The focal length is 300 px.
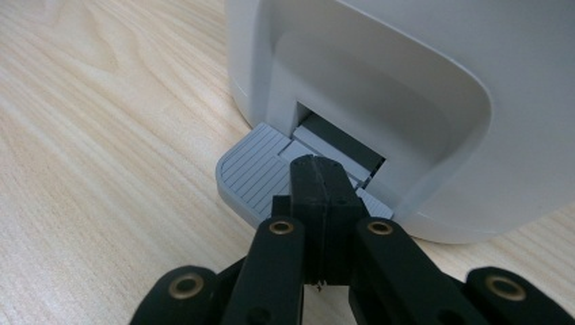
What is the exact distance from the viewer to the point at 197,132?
0.142 metres

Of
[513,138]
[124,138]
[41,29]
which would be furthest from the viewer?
[41,29]

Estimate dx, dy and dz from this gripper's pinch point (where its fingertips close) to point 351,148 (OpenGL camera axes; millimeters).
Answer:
(20, 13, -17)

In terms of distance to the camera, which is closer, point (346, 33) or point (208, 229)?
point (346, 33)

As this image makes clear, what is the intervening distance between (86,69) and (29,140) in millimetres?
50

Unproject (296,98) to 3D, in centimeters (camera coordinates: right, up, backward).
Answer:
(0.3, 2.4, -11.1)

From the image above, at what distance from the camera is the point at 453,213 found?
0.098 metres

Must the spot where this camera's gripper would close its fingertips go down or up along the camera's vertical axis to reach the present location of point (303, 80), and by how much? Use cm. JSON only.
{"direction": "up", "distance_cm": 3.5}

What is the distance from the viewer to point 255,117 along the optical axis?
0.435 feet

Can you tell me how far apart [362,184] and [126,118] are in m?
0.113

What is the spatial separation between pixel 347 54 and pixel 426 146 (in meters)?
0.037

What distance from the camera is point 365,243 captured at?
6.5 cm

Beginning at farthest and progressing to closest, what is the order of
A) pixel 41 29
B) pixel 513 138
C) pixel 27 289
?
pixel 41 29
pixel 27 289
pixel 513 138

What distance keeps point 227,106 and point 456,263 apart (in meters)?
0.128

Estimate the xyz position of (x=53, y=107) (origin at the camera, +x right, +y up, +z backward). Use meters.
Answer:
(-0.109, 0.026, -0.137)

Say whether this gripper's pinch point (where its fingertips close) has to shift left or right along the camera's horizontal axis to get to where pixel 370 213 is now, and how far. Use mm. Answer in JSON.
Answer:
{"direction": "right", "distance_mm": 24}

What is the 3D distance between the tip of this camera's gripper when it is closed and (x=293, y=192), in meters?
0.032

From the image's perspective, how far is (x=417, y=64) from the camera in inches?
2.74

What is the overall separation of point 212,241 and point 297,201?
0.163 ft

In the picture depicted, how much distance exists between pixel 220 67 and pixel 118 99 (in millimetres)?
58

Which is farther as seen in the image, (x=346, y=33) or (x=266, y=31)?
(x=266, y=31)

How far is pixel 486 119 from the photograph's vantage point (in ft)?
0.224

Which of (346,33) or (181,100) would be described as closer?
(346,33)

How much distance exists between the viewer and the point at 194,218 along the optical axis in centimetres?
11.5

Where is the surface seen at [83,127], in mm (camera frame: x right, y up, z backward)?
(-92, 16, -133)

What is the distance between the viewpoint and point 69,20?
7.03 inches

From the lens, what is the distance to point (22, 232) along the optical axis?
4.03 inches
